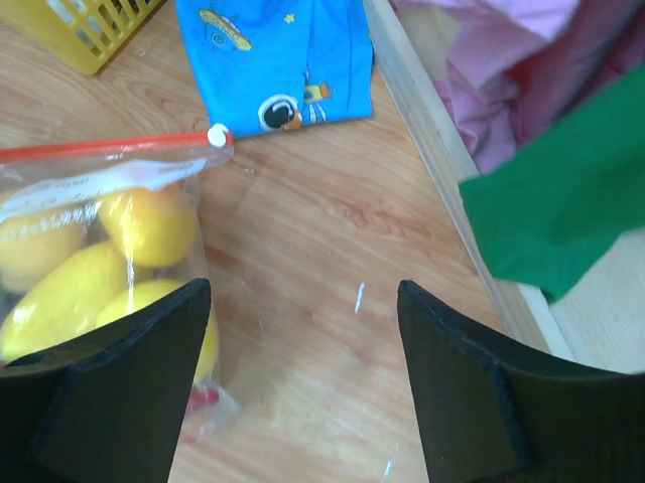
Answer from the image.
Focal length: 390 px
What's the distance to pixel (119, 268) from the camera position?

about 25.7 cm

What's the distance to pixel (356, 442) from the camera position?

about 32.8 cm

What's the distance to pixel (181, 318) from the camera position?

about 11.8 cm

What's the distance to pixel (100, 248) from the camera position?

about 25.7 cm

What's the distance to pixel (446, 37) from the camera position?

about 40.6 cm

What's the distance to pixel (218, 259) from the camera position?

about 35.3 cm

